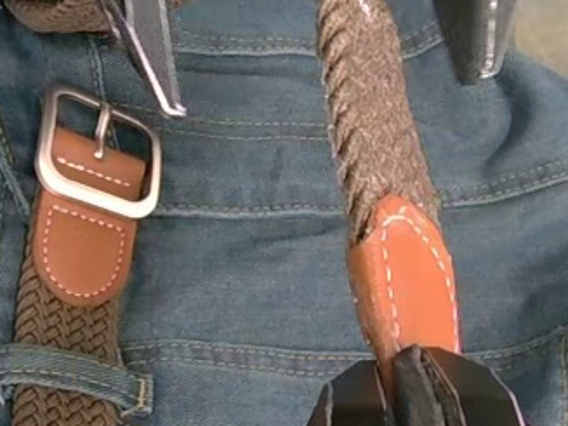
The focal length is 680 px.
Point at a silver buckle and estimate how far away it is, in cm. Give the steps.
Location: (54, 179)
Endpoints: (39, 133), (161, 175)
Apparent span = √((161 - 39)² + (175 - 133)²) = 129 px
Actual span ≈ 4.1 cm
Distance = focal length · actual span / apparent span = 680 · 4.1 / 129 = 21.6 cm
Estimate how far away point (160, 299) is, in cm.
23.6
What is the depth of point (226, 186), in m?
0.264
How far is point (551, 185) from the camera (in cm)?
32.5
